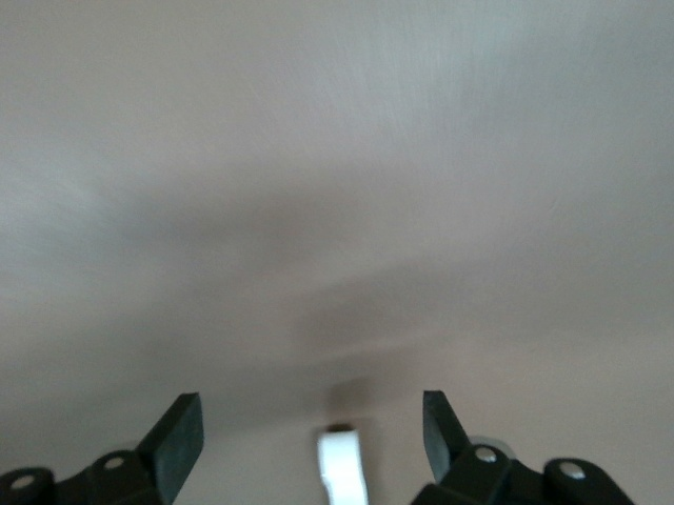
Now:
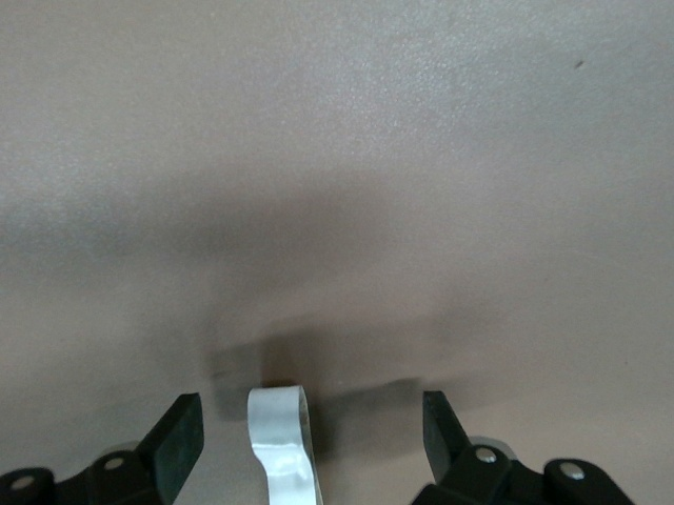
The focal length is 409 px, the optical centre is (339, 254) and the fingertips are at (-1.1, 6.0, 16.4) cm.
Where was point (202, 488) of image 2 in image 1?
out of view
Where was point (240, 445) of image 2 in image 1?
[310, 477]
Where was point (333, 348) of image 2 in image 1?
[378, 394]
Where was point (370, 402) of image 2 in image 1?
[406, 437]
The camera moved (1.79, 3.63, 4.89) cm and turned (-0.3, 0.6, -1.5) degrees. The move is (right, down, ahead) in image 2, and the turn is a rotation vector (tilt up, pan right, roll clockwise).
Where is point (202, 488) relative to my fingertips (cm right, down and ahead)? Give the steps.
Match in image 1: out of view, so can't triangulate
Depth by eye ~ 16.4 cm
Right of the camera ~ -5.6 cm
Down from the camera ~ 9.5 cm
From the fingertips = (right, down, depth) - fingertips = (-5.6, 9.5, 16.4) - (-1.1, 6.0, 16.4) = (-4.5, 3.5, 0.0) cm
Between the fingers? no
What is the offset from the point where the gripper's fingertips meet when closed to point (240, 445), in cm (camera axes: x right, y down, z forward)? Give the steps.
Match in image 1: (310, 477)
Lens distortion: small
Without the rotation = (310, 477) rotated by (0.3, -0.6, 1.5) degrees = (300, 474)
Disparity in x = 300 - 240 = 60 px
Pixels from centre = 300 - 339 = -39 px
Depth = (focal length * move right - pixels from centre * move ahead) / disparity = (409 * 1.79 - (-39) * 4.89) / 60 = (732.11 - (-190.71)) / 60 = 922.82 / 60 = 15.4 cm
Right of the camera = (x - centre x) * depth / focal length = (240 - 339) * 15.4 / 409 = -3.7 cm
Down from the camera = (y - centre y) * depth / focal length = (445 - 254) * 15.4 / 409 = 7.2 cm
From the fingertips = (right, down, depth) - fingertips = (-3.7, 7.2, 15.4) - (-1.1, 6.0, 16.4) = (-2.6, 1.2, -1.0) cm
Between the fingers? maybe
